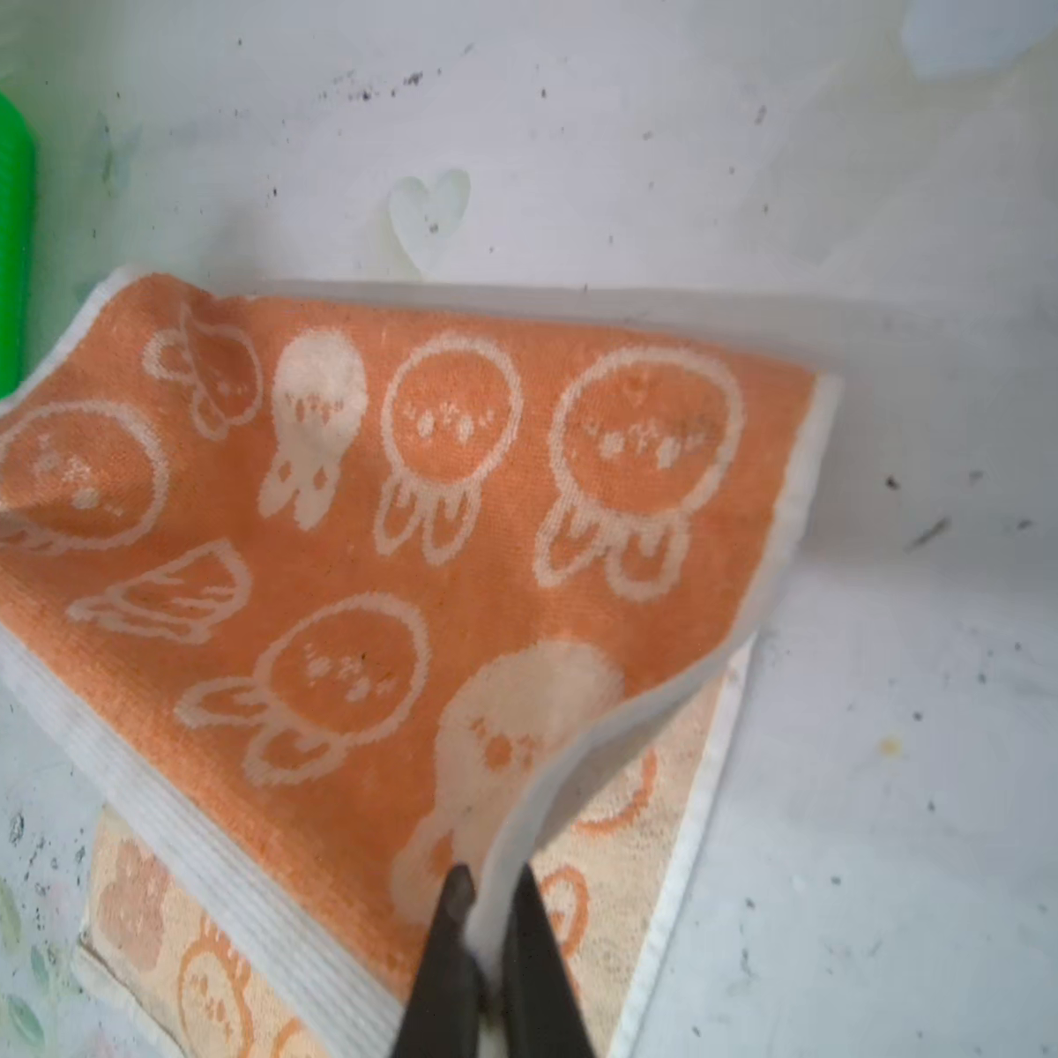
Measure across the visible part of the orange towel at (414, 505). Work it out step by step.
True size ≈ 16.0 cm
Endpoints: (102, 781), (615, 329)
Size in pixels = √((615 - 102)² + (781 - 329)²) = 684 px
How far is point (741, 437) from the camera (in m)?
0.14
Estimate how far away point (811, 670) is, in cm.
15.7
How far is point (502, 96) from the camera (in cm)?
19.7
